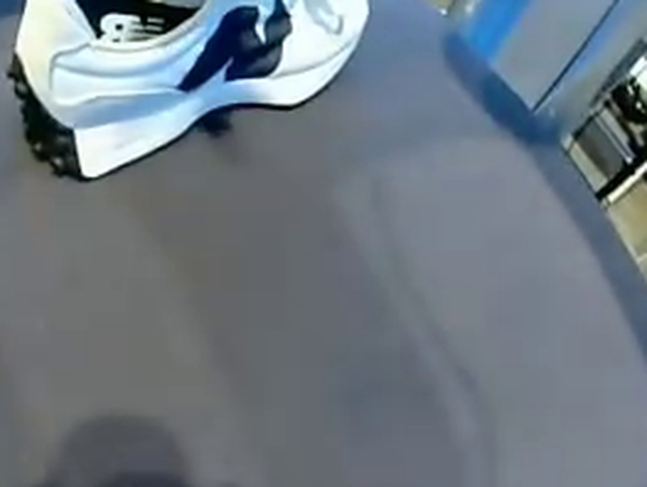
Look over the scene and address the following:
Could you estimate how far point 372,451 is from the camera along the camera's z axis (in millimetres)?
274

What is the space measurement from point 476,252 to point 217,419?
218 mm

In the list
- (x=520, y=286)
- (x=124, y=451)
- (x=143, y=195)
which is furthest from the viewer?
(x=520, y=286)

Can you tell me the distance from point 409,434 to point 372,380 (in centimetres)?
3.9

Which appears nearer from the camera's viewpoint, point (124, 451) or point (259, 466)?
point (124, 451)

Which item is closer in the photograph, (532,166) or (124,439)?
(124,439)

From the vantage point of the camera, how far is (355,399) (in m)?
0.28

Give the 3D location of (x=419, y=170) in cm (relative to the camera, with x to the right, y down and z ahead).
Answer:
(7.4, -5.4, 38.6)

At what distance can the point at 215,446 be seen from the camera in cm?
24.7

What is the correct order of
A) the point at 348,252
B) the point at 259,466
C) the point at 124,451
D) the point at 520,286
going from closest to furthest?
the point at 124,451 < the point at 259,466 < the point at 348,252 < the point at 520,286

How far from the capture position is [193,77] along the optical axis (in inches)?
11.56

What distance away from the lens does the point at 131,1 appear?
28.8cm

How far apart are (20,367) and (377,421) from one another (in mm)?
199

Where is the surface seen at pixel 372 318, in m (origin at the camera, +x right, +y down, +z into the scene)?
(0.031, 0.044, 0.313)

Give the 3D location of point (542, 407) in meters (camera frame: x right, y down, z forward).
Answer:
(0.159, 0.104, 0.328)

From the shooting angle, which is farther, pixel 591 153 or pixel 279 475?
pixel 591 153

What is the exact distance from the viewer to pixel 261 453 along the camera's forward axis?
0.831 ft

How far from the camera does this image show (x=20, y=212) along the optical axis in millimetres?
270

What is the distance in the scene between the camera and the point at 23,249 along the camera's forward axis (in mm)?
261

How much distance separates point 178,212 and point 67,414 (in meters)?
0.14

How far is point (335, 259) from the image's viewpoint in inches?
12.76

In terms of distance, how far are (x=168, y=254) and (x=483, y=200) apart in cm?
24.4

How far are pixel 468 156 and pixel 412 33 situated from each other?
0.15 metres
